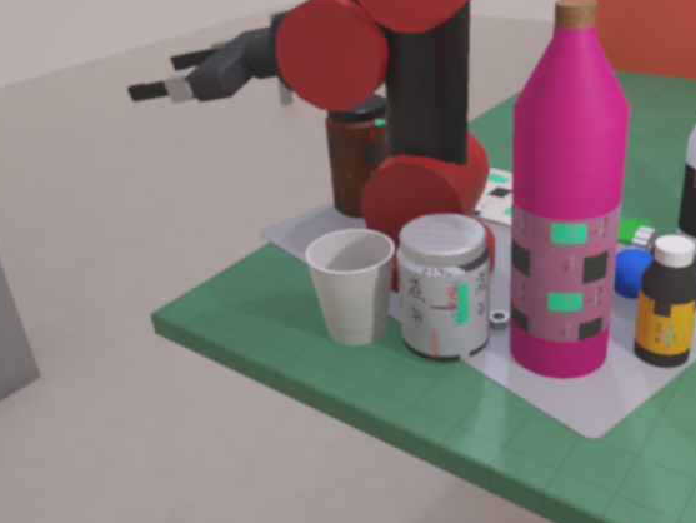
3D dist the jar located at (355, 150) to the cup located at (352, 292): 27.2 centimetres
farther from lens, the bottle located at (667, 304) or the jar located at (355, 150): The jar
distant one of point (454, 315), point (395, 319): Point (395, 319)
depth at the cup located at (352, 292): 67.6 centimetres
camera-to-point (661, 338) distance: 62.8 centimetres
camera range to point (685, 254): 59.5 centimetres
